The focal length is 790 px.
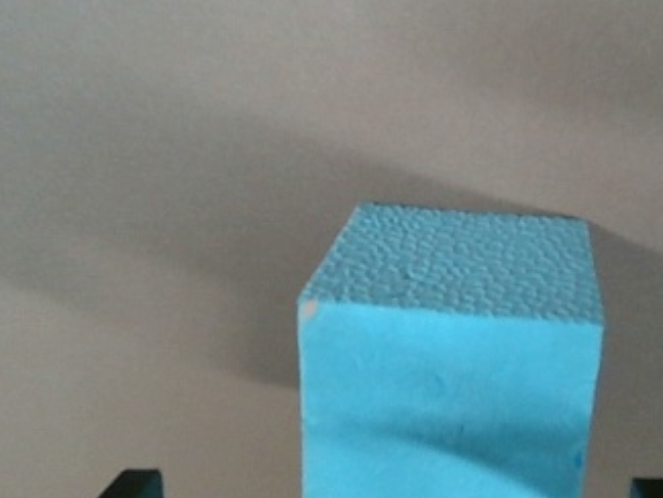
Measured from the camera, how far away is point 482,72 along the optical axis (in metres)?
0.188

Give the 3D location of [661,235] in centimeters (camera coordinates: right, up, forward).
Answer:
(8.4, 0.3, 19.3)

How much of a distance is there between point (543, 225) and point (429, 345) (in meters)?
0.058

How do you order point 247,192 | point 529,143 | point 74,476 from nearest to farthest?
point 529,143 → point 247,192 → point 74,476

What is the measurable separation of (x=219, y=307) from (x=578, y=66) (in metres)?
0.118

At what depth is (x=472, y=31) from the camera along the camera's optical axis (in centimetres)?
18.5

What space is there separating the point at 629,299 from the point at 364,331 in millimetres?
85

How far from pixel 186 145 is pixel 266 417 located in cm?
8.3

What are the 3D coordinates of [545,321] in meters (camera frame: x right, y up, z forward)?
(0.040, -0.014, 0.146)

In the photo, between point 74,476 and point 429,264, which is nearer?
point 429,264

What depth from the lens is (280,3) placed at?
194 mm

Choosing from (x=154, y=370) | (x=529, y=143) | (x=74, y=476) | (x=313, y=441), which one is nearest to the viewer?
(x=313, y=441)

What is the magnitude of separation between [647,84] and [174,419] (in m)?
0.165

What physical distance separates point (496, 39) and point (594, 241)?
58mm

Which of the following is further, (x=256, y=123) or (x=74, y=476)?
(x=74, y=476)

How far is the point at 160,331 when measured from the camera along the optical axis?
0.775 feet

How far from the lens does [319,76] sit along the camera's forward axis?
198 millimetres

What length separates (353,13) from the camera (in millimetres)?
190

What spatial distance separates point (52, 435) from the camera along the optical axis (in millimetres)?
259

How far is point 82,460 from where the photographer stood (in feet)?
0.853

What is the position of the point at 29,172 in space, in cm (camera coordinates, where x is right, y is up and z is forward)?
(-8.1, 2.1, 22.6)

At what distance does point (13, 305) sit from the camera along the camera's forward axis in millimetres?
244

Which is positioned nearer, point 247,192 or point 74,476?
point 247,192
